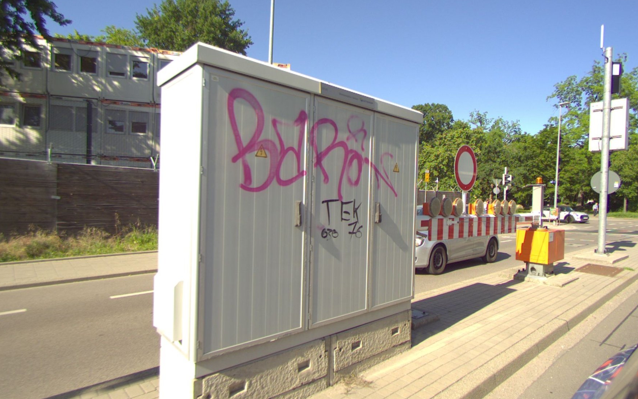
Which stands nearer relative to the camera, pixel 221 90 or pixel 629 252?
pixel 221 90

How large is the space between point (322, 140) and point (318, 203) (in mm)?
438

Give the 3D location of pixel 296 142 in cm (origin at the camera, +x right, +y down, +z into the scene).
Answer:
(-15, -37, 241)

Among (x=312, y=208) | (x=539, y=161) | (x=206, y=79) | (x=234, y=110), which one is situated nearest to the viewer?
(x=206, y=79)

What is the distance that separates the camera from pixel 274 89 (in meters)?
2.27

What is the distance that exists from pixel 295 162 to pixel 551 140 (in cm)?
5611

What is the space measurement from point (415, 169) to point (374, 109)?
71 centimetres

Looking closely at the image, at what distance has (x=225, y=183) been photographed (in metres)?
2.07

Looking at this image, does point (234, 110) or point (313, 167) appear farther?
point (313, 167)

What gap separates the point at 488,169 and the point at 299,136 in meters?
50.0

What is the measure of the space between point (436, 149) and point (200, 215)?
34116 mm

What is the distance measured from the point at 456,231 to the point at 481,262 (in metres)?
5.28

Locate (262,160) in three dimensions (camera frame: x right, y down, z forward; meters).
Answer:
(-0.36, -0.23, 2.24)

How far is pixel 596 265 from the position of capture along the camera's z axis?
7700mm

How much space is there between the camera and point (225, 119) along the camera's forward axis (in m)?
2.05

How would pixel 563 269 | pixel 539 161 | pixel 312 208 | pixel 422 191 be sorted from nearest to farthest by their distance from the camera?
pixel 312 208 → pixel 422 191 → pixel 563 269 → pixel 539 161

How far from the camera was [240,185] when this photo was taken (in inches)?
84.1

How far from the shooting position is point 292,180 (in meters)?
2.41

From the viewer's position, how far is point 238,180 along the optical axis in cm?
213

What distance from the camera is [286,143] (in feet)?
7.72

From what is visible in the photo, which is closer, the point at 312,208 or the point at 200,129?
the point at 200,129

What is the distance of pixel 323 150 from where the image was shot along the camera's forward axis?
258cm

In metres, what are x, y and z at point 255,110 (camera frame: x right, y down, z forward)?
(-0.38, -0.52, 2.16)
